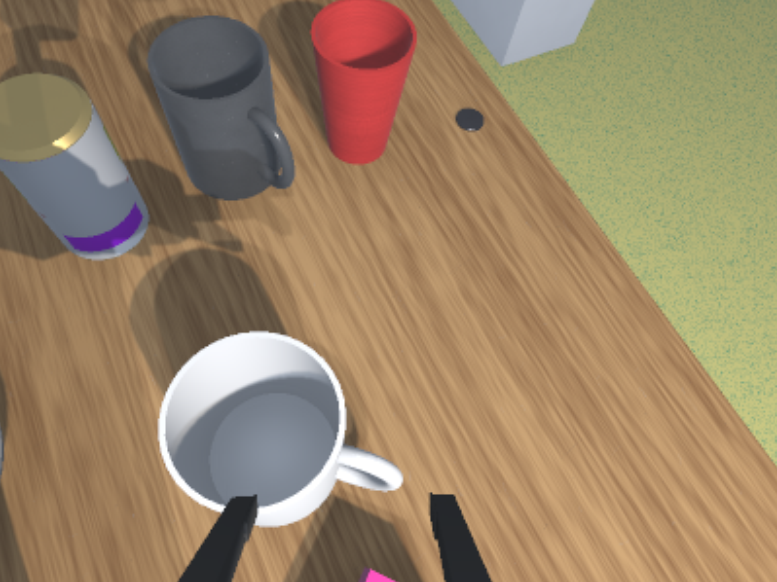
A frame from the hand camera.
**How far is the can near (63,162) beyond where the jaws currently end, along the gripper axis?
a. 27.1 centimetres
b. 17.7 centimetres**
b. 17.7 centimetres

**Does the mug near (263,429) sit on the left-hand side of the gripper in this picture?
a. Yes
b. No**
a. Yes

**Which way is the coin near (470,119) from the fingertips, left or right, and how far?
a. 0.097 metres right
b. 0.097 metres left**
a. 0.097 metres right

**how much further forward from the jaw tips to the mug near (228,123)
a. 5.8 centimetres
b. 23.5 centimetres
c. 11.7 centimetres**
b. 23.5 centimetres

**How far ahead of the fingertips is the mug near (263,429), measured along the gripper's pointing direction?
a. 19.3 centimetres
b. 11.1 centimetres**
a. 19.3 centimetres

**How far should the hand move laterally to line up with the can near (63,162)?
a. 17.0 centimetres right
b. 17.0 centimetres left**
b. 17.0 centimetres left

